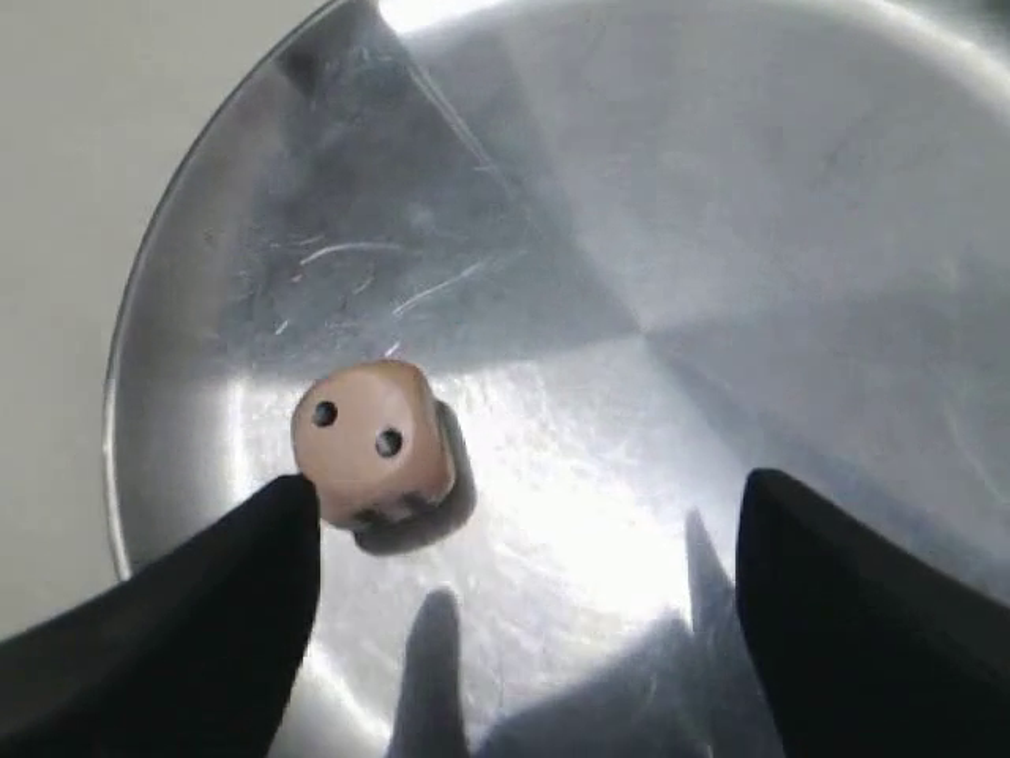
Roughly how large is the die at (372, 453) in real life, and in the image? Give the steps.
Real span ≈ 3.3 cm
Edge pixels: (347, 369), (393, 521)
Span in pixels = √((393 - 347)² + (521 - 369)²) = 159 px
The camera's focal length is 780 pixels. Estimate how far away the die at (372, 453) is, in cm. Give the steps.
Depth = focal length · real span / span in pixels = 780 · 3.3 / 159 = 16.2 cm
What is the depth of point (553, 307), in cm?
19.2
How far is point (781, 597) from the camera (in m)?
0.10
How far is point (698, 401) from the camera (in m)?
0.18
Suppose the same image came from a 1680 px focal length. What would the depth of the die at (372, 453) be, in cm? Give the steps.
Depth = focal length · real span / span in pixels = 1680 · 3.3 / 159 = 34.9 cm
